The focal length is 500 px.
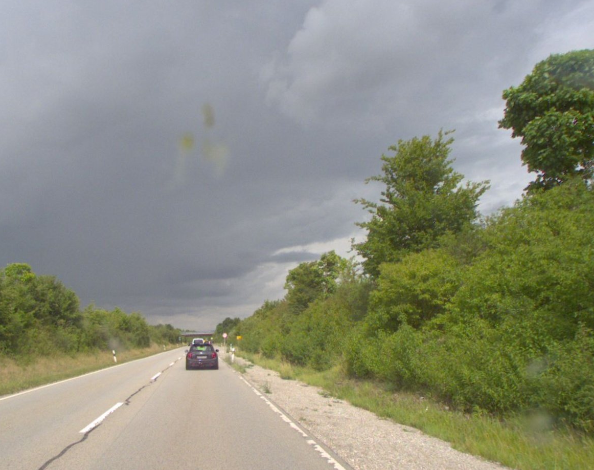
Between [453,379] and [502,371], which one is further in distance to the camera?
[453,379]

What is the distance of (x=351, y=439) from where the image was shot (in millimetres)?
7639

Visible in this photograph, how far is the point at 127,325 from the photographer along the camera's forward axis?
73.8 meters

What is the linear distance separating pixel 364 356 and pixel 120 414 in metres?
8.84

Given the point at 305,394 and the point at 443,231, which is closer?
the point at 305,394

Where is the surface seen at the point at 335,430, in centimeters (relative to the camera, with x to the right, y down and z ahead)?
(65, 328, 830)

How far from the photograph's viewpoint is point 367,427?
899 cm

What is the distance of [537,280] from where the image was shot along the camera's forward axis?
10.4m

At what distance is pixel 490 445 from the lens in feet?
24.8

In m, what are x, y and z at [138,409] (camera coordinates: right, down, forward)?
(-3.53, 3.79, 10.21)

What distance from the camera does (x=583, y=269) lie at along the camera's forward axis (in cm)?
908

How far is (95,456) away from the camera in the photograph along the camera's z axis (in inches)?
227

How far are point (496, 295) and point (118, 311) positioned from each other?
226 ft

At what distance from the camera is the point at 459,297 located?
44.8ft

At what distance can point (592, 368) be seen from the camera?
7774 mm

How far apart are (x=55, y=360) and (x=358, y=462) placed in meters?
29.5

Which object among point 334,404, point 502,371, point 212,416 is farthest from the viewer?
point 334,404

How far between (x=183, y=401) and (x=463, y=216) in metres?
16.0

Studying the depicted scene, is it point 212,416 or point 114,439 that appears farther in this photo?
point 212,416

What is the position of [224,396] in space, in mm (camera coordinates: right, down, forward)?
(-2005, 4327, 13059)

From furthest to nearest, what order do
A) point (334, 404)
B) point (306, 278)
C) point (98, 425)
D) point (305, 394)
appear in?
point (306, 278) → point (305, 394) → point (334, 404) → point (98, 425)

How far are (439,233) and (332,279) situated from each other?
62.1 ft

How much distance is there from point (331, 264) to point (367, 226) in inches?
764
